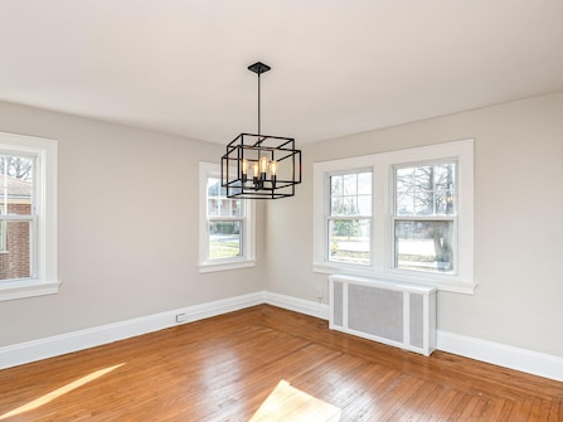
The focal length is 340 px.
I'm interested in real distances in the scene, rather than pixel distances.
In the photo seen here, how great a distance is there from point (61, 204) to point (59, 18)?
2202 mm

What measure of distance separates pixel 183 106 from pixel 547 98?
341cm

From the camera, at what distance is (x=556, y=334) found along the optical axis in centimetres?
306

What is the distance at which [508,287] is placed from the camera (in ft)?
11.0

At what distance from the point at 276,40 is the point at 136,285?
3.30 meters

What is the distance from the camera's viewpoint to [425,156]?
12.7 ft

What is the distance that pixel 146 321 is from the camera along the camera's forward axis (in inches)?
163

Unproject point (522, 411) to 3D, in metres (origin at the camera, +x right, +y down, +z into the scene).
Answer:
(1.79, 1.50, 2.53)

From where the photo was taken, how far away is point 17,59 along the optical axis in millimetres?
2357

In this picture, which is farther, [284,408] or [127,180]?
[127,180]

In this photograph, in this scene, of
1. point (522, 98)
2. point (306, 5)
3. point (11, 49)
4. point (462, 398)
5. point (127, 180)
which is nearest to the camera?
point (306, 5)

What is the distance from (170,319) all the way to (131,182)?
1862mm

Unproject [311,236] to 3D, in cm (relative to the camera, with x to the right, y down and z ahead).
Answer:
(44, 38, 503)

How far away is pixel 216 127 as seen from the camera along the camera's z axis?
4.20 meters

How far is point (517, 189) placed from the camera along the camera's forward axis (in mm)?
3304

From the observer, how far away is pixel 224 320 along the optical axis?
4.66 m

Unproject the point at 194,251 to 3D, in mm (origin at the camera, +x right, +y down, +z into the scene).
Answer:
(-1248, 579, 4705)

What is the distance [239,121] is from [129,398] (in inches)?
117

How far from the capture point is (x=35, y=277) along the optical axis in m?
3.39

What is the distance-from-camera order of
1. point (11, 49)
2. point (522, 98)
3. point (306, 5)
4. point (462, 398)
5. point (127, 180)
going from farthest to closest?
point (127, 180), point (522, 98), point (462, 398), point (11, 49), point (306, 5)

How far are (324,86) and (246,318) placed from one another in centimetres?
332

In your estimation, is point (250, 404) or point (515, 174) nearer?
point (250, 404)

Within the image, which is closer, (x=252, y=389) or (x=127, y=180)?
(x=252, y=389)
